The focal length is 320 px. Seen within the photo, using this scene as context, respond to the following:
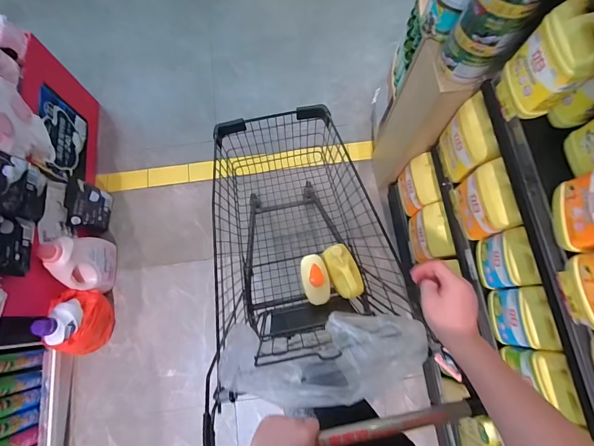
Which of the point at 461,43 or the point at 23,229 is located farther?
the point at 23,229

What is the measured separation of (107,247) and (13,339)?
45.1 centimetres

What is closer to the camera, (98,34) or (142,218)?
(142,218)

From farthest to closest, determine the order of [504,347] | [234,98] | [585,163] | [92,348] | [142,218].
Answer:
[234,98] > [142,218] > [92,348] > [504,347] > [585,163]

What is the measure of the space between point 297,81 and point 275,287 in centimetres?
122.5

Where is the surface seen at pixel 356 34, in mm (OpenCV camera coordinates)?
(321, -1018, 1733)

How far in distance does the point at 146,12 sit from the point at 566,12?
83.34 inches

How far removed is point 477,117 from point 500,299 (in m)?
0.499

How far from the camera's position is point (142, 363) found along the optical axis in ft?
4.360

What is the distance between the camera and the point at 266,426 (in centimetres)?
48.4

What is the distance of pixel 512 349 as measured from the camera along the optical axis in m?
0.842

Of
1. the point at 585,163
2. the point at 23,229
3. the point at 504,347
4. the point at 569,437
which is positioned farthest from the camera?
the point at 23,229

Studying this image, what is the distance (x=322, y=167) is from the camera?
1.084 m

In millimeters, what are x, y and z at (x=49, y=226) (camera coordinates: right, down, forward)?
(-936, 14, 1210)

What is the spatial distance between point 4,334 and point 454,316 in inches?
51.05

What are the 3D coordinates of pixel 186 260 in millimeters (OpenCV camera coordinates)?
(-503, 170, 1453)

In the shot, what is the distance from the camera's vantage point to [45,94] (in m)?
1.281

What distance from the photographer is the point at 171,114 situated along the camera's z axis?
1.636m

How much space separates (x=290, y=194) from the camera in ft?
3.575

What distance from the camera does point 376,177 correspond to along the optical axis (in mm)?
1520

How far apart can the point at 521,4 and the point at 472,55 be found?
14.1 centimetres

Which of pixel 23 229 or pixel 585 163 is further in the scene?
pixel 23 229

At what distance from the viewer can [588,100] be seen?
64.5cm
